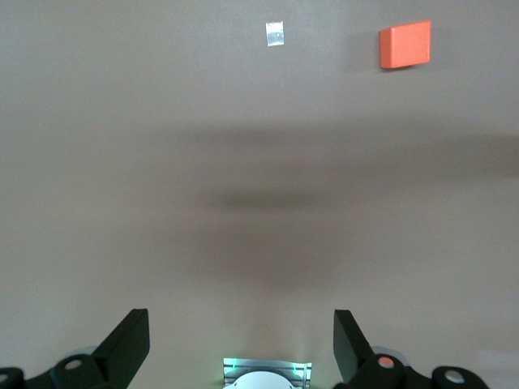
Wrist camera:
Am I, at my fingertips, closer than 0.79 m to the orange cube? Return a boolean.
true
